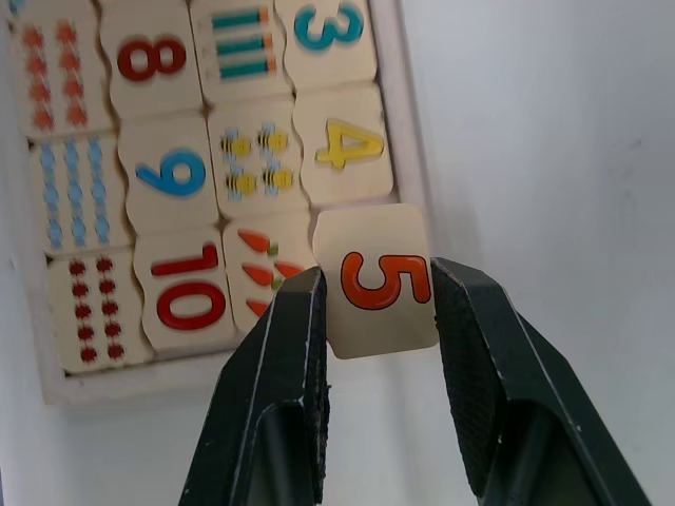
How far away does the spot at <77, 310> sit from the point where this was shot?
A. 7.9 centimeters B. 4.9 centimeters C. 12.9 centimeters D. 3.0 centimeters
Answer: C
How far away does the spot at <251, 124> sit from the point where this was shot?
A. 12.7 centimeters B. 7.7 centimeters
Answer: A
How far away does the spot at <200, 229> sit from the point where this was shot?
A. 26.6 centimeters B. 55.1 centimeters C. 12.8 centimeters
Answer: C
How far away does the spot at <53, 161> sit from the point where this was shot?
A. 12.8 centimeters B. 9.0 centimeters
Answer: A
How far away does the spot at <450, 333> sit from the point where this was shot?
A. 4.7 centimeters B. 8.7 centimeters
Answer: B
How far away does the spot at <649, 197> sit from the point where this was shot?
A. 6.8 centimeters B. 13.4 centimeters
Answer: B
